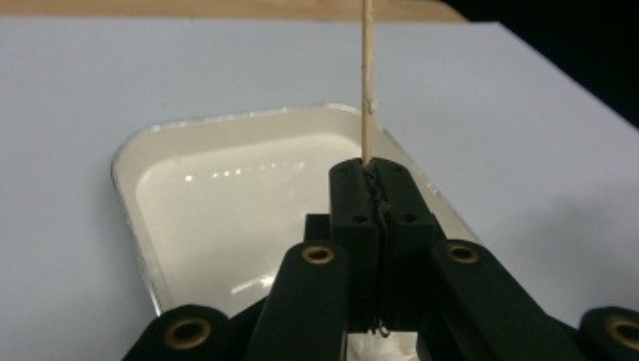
Measured from the camera, the closer of the point at 545,35 and the point at 40,95 is the point at 40,95.
In this image, the depth of the point at 64,28 is roughly 248 millimeters.
The point at 249,118 sits 214 millimeters from the camera.
Looking at the point at 432,249 and the point at 195,140, what sits nearer the lens is the point at 432,249.
The point at 347,118 appears at a camera distance of 246 millimeters.
The actual distance between the point at 249,118 and the point at 347,118 is close to 64 millimeters.
